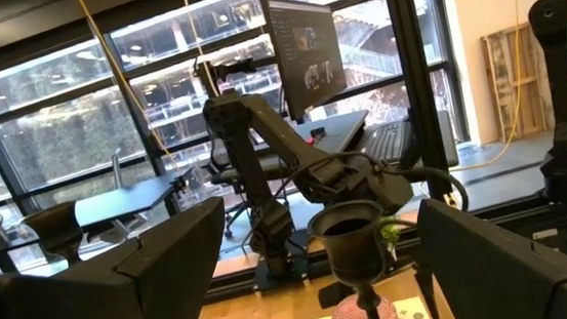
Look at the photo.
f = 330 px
The depth of the spot at pixel (76, 177) minus the depth of the spot at pixel (37, 310) comes out to 3.41 m.
In the real scene, the spot at pixel (293, 151) and the spot at pixel (37, 310) are separated by 0.52 m, point to point.
The spot at pixel (293, 151) lies at roughly 0.55 m from the camera.
The estimated depth of the spot at pixel (89, 153) from the camera is 3.42 m.
The spot at pixel (444, 180) is at a depth of 0.64 m.
Ranking the spot at pixel (333, 44) and the spot at pixel (347, 3) by depth, the farther comes out as the spot at pixel (347, 3).
